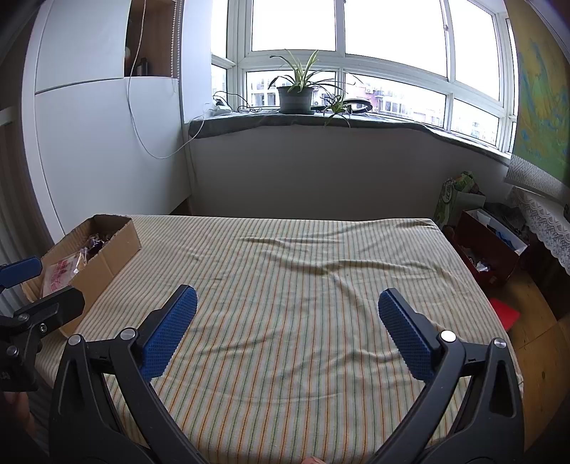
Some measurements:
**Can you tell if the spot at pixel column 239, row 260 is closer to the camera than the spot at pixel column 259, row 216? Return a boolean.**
True

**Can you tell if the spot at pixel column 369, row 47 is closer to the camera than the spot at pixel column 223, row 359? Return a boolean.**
False

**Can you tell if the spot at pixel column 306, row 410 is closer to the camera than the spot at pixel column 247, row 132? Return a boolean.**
True

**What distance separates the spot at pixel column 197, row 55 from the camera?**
70.5 cm.

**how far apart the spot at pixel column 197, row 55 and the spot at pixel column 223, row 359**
109.2 cm.

